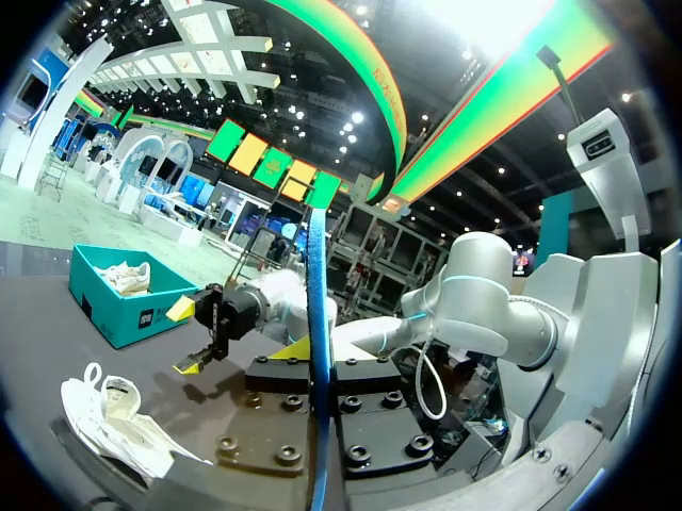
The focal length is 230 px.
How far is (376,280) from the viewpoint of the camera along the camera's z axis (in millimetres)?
2285

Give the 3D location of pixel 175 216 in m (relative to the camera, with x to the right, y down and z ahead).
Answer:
(-3.494, -0.829, 4.129)

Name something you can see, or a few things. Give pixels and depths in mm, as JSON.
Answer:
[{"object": "insole", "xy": [317, 318], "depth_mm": 90}]

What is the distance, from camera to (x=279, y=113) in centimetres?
591.0

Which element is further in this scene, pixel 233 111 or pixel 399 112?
pixel 233 111

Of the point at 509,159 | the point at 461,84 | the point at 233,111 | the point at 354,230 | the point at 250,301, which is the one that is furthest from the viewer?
the point at 233,111

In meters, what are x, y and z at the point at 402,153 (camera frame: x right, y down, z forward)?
(1.670, -2.369, 4.801)

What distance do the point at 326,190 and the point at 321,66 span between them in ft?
12.525

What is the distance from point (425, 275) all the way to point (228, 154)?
6866 mm

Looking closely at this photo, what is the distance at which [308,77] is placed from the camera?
4192 millimetres

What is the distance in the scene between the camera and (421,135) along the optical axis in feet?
15.636

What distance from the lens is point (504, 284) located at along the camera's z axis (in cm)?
25.4

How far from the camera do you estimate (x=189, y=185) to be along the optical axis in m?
5.440

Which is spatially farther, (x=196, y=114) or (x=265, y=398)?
(x=196, y=114)

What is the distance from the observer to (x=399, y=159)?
4877 millimetres

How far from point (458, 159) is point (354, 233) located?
140.50 inches

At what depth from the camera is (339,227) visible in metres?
2.295

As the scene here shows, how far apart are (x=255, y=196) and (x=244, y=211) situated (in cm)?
65.4
